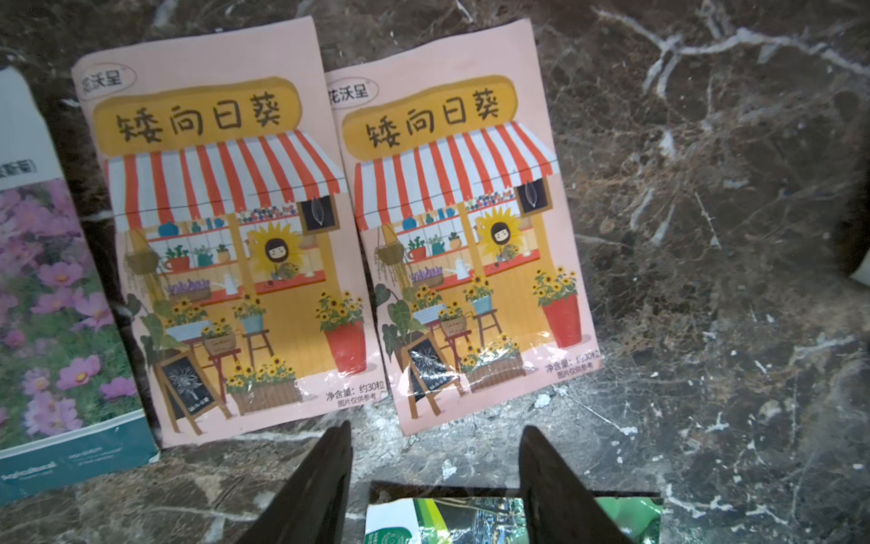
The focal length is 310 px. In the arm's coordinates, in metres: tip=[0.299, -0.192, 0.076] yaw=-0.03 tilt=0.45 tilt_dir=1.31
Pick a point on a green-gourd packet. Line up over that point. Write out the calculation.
Green-gourd packet: at (470, 517)
Going straight down, the gripper lands at: (418, 372)
Offset right in the picture ≈ 0.028 m
Offset up in the picture ≈ -0.078 m
Picture right, in the arm's axes = (cos(yaw), sin(yaw)) = (cos(-0.03), sin(-0.03)) = (1.000, -0.030)
Picture up, in the arm's axes = (-sin(yaw), cos(yaw)) = (0.030, 1.000)
Move = offset right · picture right + offset up · picture up = 0.028 · (1.000, -0.030) + (-0.078) · (0.030, 1.000) = (0.026, -0.079) m
New position = tip + move = (0.299, -0.192) + (0.026, -0.079) = (0.325, -0.271) m
Distance to move = √(0.026² + (-0.079)²) = 0.083 m
Lined up before moving (within 0.02 m)? 0.083 ≥ 0.02, so no
